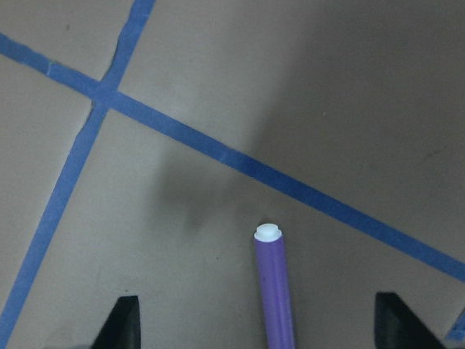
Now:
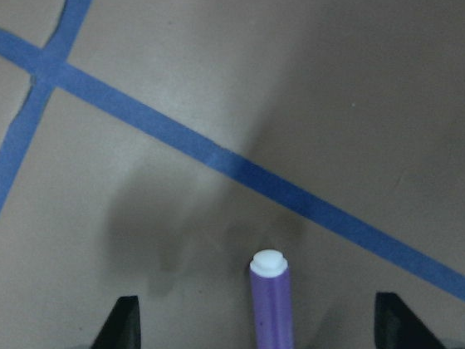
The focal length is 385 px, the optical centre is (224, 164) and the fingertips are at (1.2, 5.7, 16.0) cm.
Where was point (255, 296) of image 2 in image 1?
[259, 258]
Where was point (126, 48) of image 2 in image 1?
[160, 78]
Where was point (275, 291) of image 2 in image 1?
[273, 255]
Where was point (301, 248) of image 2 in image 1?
[292, 222]
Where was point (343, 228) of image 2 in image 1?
[323, 205]
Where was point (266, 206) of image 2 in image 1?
[265, 191]
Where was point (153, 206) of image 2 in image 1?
[179, 193]
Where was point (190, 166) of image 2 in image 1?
[207, 162]
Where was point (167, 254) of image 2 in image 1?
[191, 229]
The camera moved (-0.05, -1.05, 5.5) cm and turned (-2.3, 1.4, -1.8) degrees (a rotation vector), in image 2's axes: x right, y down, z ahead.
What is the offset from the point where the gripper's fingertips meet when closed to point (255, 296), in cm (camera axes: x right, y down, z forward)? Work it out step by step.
In image 1: (259, 258)
Lens distortion: small
With the camera's turn undone = (259, 258) rotated by (2.3, -1.4, 1.8) degrees = (247, 243)
Disparity in y = 243 - 296 = -53 px
Pixels from centre = 243 - 164 = 79 px
Depth = (focal length * move down - pixels from centre * move ahead) / disparity = (385 * (-1.05) - 79 * 5.5) / (-53) = (-404.25 - 434.5) / (-53) = -838.75 / (-53) = 15.8 cm
Right of the camera = (x - centre x) * depth / focal length = (255 - 224) * 15.8 / 385 = 1.3 cm
Down from the camera = (y - centre y) * depth / focal length = (296 - 164) * 15.8 / 385 = 5.4 cm
Offset = (right, down, depth) - fingertips = (1.3, 5.4, 15.8) - (1.2, 5.7, 16.0) = (0.1, -0.3, -0.2) cm
Between the fingers? yes
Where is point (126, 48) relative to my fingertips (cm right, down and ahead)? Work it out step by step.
In image 1: (160, 78)
Lens distortion: small
With the camera's turn undone = (160, 78) rotated by (2.3, -1.4, 1.8) degrees = (153, 59)
Disparity in x = 153 - 126 = 27 px
Pixels from centre = 153 - 224 = -71 px
Depth = (focal length * move right - pixels from centre * move ahead) / disparity = (385 * (-0.05) - (-71) * 5.5) / 27 = (-19.25 - (-390.5)) / 27 = 371.25 / 27 = 13.8 cm
Right of the camera = (x - centre x) * depth / focal length = (126 - 224) * 13.8 / 385 = -3.5 cm
Down from the camera = (y - centre y) * depth / focal length = (48 - 164) * 13.8 / 385 = -4.2 cm
Offset = (right, down, depth) - fingertips = (-3.5, -4.2, 13.8) - (1.2, 5.7, 16.0) = (-4.7, -9.9, -2.2) cm
Between the fingers? no
